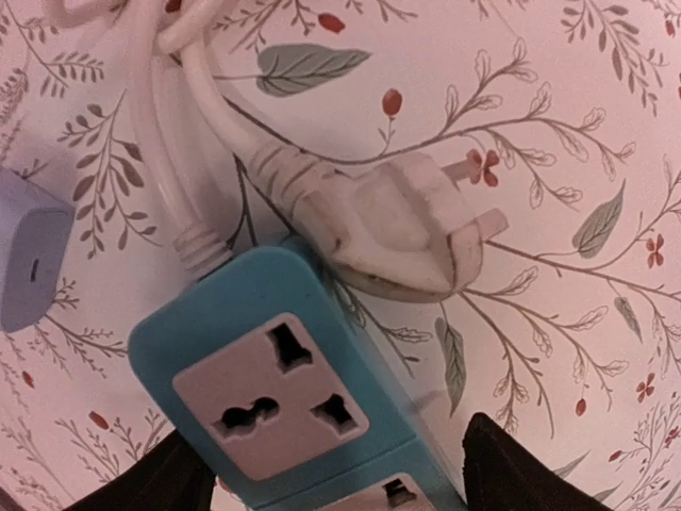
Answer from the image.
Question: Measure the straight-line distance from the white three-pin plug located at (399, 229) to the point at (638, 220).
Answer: 104 millimeters

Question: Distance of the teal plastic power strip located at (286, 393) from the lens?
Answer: 72 millimeters

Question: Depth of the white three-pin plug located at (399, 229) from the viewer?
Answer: 80 millimeters

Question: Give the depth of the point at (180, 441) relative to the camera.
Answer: 75 millimeters

